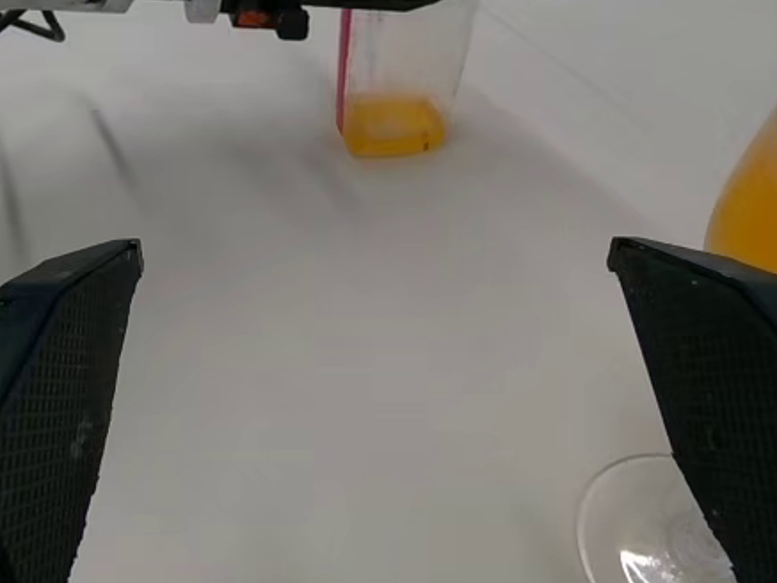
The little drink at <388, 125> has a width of 3.2 cm.
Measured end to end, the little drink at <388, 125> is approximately 5.2 cm.
